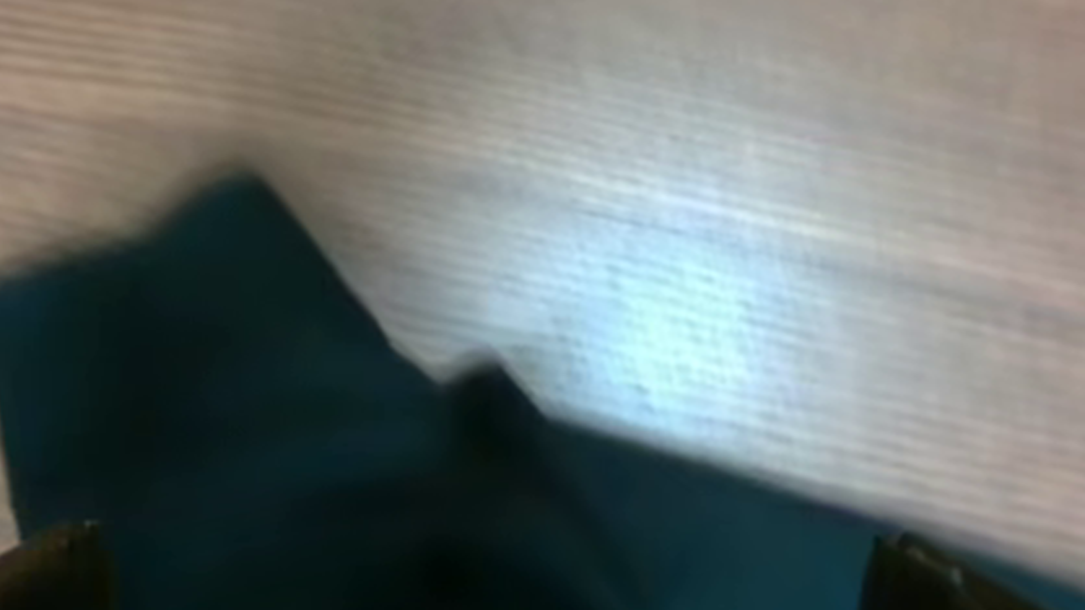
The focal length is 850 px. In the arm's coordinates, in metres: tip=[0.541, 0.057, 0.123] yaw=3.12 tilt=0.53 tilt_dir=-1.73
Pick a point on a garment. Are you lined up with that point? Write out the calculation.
Garment: at (416, 564)
Spot straight below the gripper: (446, 434)
Error right in the image ≈ -0.007 m
Error up in the image ≈ -0.033 m
Image right, in the arm's axes = (cos(yaw), sin(yaw)) = (cos(3.12), sin(3.12)) = (-1.000, 0.022)
Image up, in the arm's axes = (-sin(yaw), cos(yaw)) = (-0.022, -1.000)
Move = error right × image right + error up × image up = -0.007 × (-1.000, 0.022) + (-0.033) × (-0.022, -1.000) = (0.008, 0.033) m
New position = tip + move = (0.541, 0.057) + (0.008, 0.033) = (0.549, 0.090) m
Length of the move = √(0.008² + 0.033²) = 0.034 m
Lined up (within 0.02 m)? 0.034 ≥ 0.02, so no
